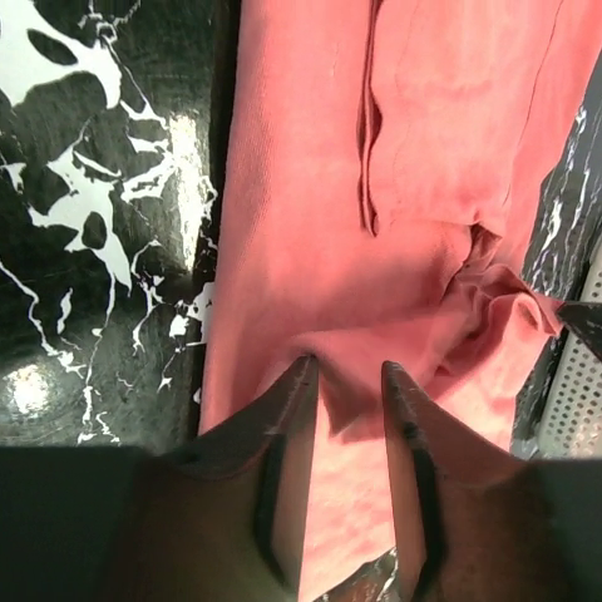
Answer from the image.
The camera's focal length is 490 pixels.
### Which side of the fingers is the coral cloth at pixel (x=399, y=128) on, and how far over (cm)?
Roughly 1.8 centimeters to the right.

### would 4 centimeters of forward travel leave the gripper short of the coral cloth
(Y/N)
Y

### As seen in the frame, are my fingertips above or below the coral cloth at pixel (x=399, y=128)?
In the frame, the fingertips are below the coral cloth at pixel (x=399, y=128).

